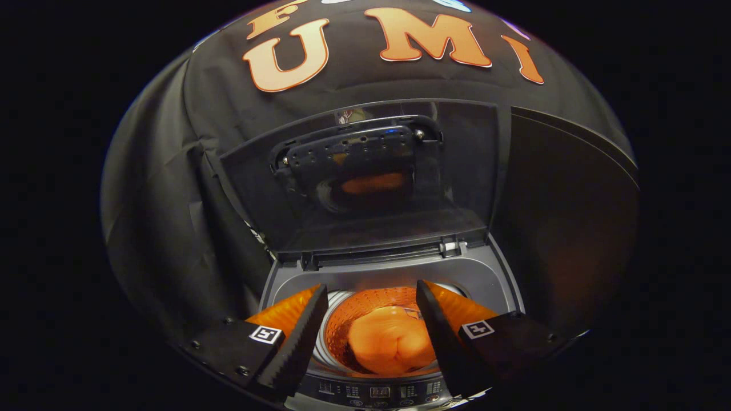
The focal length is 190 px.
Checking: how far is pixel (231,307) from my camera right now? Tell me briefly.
Depth: 525 millimeters.
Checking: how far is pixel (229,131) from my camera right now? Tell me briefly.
Depth: 489 millimeters.
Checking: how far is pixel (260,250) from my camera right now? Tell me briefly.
Depth: 810 millimeters.
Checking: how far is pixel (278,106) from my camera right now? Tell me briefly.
Depth: 460 millimeters.
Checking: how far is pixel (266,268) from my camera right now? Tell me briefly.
Depth: 854 millimeters.
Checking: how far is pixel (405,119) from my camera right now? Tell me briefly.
Depth: 156 millimeters.
